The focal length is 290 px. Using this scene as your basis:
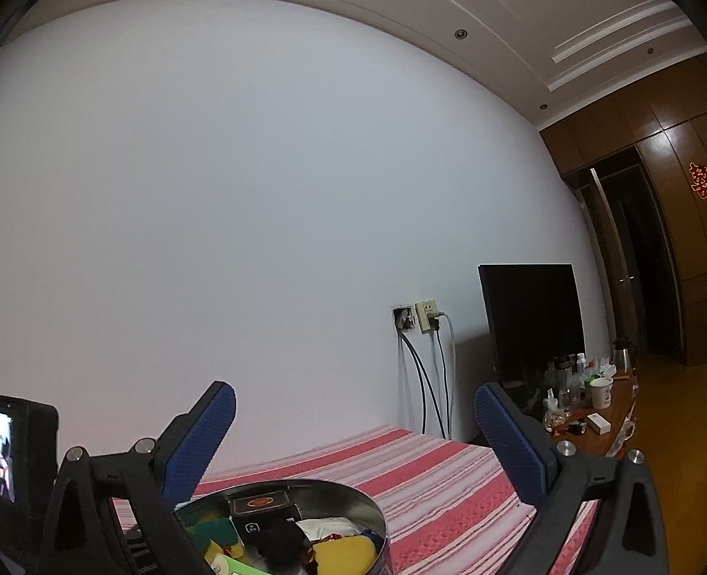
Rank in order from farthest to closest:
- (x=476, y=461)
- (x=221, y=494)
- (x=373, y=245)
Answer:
1. (x=373, y=245)
2. (x=476, y=461)
3. (x=221, y=494)

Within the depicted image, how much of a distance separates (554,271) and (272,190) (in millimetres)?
1139

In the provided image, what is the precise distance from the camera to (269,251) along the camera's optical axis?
0.671 m

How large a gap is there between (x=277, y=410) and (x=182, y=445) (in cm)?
59.2

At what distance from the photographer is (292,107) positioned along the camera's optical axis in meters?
0.795

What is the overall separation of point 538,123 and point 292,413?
3.462 m

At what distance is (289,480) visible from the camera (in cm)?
34.2

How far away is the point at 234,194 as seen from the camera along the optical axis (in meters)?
0.650

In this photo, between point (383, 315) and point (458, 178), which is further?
point (458, 178)

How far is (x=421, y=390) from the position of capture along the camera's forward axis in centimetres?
80.6

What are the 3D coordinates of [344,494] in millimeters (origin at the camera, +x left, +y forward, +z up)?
(13, 309, -264)

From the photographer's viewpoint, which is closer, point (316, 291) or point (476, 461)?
point (476, 461)

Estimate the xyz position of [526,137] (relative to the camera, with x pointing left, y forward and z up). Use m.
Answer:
(-1.451, 1.938, 1.281)

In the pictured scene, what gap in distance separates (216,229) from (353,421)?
0.566 m

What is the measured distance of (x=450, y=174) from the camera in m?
1.125

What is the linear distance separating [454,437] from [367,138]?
104.7 centimetres

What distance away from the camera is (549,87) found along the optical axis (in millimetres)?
1847

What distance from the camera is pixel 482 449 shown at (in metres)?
0.442

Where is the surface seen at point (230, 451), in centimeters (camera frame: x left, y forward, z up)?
(26.7, 52.5, -35.2)

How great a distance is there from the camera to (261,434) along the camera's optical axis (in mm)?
568

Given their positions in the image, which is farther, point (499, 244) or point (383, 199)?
point (499, 244)

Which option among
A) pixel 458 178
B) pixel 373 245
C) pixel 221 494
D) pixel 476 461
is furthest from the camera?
pixel 458 178

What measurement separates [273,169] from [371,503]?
0.751m
